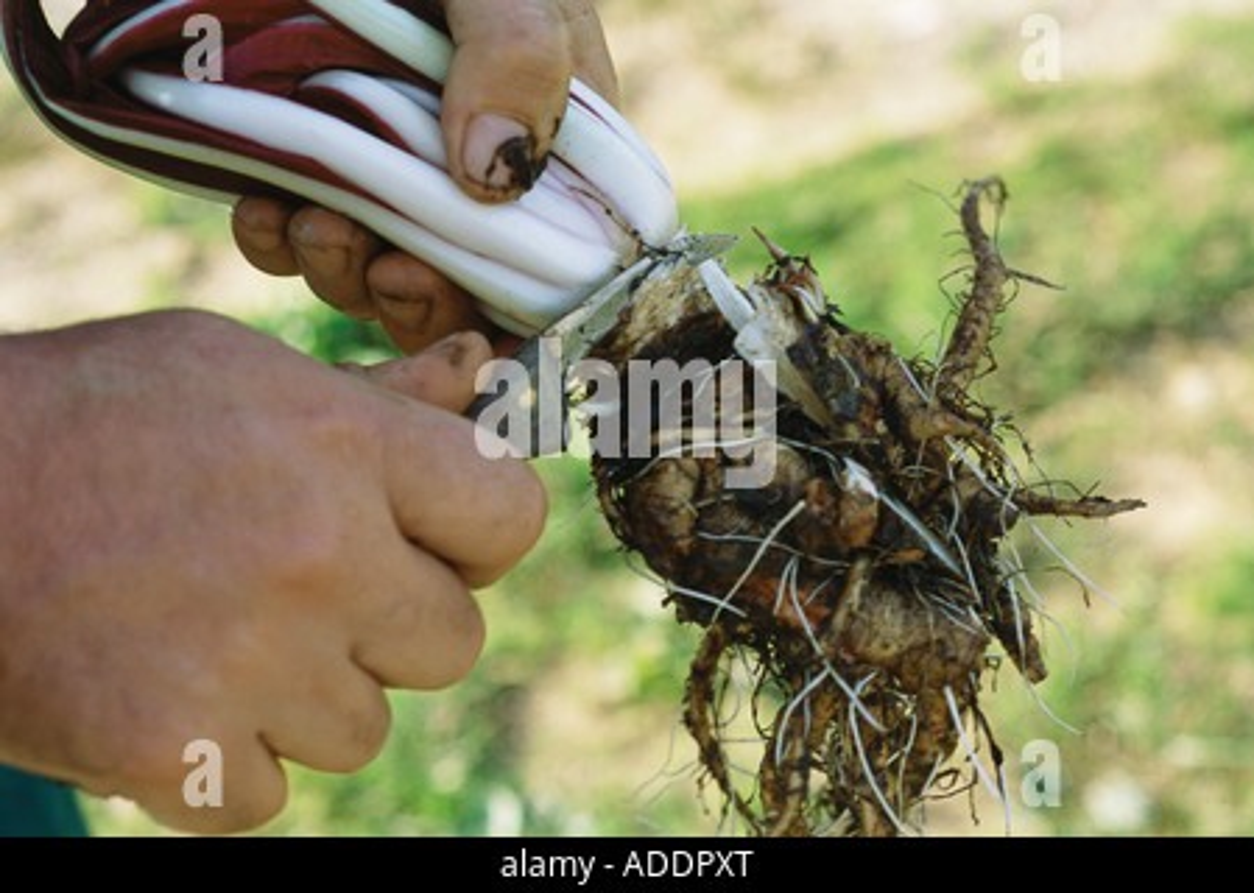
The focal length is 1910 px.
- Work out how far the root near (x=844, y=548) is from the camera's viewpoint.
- 40.9cm
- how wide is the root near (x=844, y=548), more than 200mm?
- no
